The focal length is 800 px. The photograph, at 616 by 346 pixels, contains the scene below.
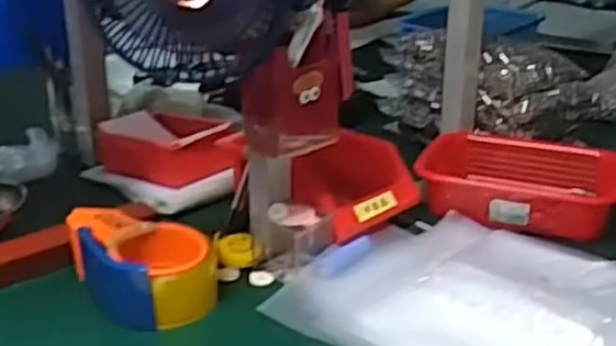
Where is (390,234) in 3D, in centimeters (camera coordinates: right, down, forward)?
(8.4, 6.3, 81.2)

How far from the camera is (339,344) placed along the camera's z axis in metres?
0.636

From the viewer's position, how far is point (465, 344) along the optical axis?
615 millimetres

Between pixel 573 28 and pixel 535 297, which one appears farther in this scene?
pixel 573 28

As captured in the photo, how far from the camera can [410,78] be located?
1.026m

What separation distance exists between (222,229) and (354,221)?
130 mm

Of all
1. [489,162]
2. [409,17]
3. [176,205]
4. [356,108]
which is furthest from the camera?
[409,17]

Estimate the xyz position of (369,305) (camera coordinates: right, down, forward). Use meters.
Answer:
(0.052, 0.113, 0.675)

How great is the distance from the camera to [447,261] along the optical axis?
0.723m

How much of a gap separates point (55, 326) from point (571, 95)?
2.055 feet

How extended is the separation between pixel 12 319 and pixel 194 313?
150mm

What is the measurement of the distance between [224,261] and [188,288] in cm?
8.5

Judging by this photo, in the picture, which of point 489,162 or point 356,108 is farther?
point 356,108

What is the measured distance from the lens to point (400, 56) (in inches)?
40.55

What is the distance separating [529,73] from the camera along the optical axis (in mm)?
933

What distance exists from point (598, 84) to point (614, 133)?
77 millimetres

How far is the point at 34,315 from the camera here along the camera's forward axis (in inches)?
26.90

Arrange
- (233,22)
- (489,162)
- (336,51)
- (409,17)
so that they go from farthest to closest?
1. (409,17)
2. (489,162)
3. (336,51)
4. (233,22)

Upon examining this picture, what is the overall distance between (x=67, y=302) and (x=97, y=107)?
32.8 centimetres

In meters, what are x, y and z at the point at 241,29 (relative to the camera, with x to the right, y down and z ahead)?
(-0.052, -0.113, 0.633)

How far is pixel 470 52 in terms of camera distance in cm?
90.7

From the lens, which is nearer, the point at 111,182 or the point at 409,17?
the point at 111,182

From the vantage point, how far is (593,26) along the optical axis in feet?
5.263
